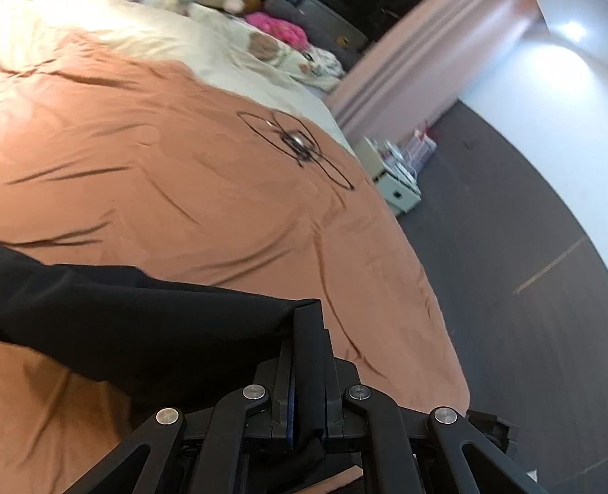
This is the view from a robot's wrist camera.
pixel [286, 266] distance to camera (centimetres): 47.7
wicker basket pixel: wicker basket not visible
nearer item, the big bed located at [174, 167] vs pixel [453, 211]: big bed located at [174, 167]
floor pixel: [528, 276]
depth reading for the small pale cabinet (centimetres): 155.6
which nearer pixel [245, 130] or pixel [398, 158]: pixel [245, 130]
